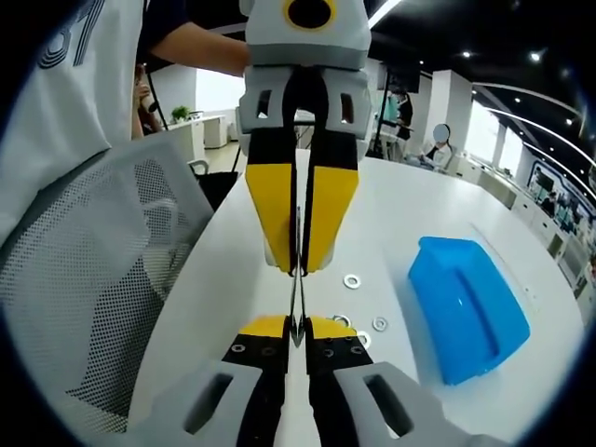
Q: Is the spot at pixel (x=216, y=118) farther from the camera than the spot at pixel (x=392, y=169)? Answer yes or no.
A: Yes
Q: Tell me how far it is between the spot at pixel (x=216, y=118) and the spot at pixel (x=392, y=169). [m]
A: 3.977
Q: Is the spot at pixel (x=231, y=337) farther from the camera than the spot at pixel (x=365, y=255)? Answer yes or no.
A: No
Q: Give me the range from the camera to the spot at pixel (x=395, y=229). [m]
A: 0.304
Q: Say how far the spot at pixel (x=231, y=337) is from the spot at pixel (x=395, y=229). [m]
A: 0.286
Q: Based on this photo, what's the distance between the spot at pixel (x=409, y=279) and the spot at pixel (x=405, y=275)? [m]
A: 0.008
